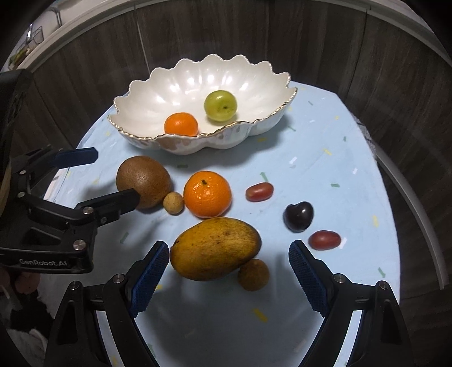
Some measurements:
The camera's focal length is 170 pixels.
Query: If you flipped this picture across its vertical axis, on which side of the mango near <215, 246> would the dark cherry near <299, 216> be: right or left? Answer in JSON.
Result: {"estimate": "left"}
Query: Which of the dark cherry near <299, 216> or the mango would throw a shadow covering less area if both stood equally far from a single light? Answer in JSON.
Result: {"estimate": "the dark cherry"}
Query: Is the dark cherry near <299, 216> less likely than the mango to fit entirely within the robot hand? Answer in JSON.
Result: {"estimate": "no"}
